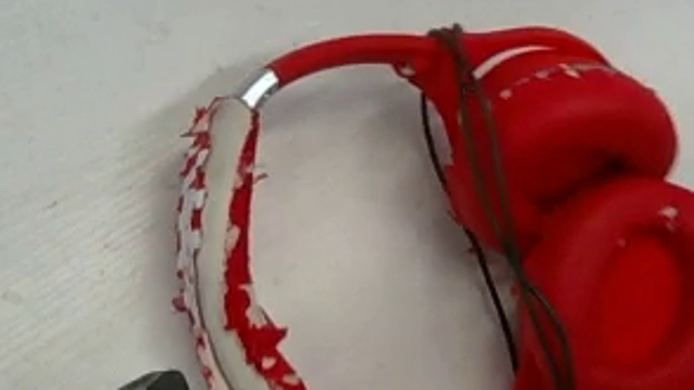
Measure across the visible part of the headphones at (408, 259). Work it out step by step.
Physical size ≈ 18.0 cm
Opposite edges: (189, 319), (679, 185)
Size in pixels = √((679 - 189)² + (319 - 185)²) = 508 px
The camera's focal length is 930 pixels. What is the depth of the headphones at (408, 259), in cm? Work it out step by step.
Distance = focal length · physical size / size in pixels = 930 · 18.0 / 508 = 33.0 cm
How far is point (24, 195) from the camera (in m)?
0.297
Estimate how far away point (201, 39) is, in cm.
33.2
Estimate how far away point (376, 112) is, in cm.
36.1
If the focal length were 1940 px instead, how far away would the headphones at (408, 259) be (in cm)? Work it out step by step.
Distance = focal length · physical size / size in pixels = 1940 · 18.0 / 508 = 68.7 cm
